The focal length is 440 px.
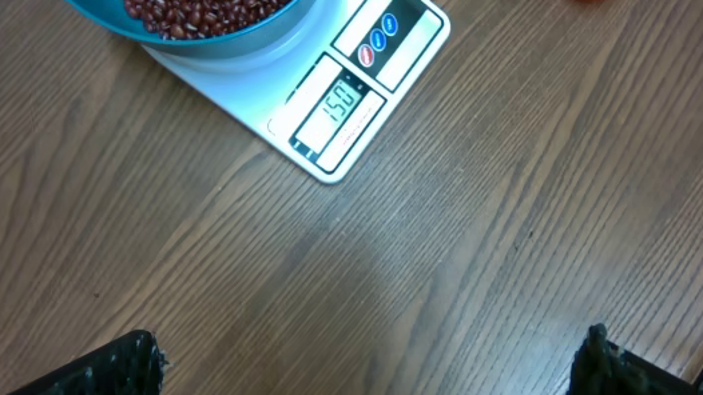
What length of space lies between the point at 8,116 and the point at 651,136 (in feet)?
1.56

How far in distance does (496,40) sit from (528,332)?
0.22 metres

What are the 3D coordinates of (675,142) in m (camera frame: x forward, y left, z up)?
(0.325, -0.254, 0.044)

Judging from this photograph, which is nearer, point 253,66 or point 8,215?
point 253,66

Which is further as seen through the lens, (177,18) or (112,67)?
(112,67)

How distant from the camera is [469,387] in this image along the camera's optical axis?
0.31 m

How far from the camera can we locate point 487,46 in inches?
12.93

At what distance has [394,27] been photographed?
1.014 ft

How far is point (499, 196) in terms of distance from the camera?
1.046ft

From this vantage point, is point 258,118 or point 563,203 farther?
point 563,203

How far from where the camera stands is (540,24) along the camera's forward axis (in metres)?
0.33

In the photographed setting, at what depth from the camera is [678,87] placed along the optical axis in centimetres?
32.9

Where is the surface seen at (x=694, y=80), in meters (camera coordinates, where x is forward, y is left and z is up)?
(0.329, -0.273, 0.093)

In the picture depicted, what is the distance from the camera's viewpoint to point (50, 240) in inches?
12.25

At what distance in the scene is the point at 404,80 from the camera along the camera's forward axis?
0.31m

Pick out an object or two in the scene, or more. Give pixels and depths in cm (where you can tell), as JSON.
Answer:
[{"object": "scale", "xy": [344, 94], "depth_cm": 30.4}, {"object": "bowl", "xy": [218, 35]}]

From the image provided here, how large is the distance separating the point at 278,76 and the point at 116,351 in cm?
24.3

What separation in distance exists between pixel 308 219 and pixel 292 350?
0.305 ft
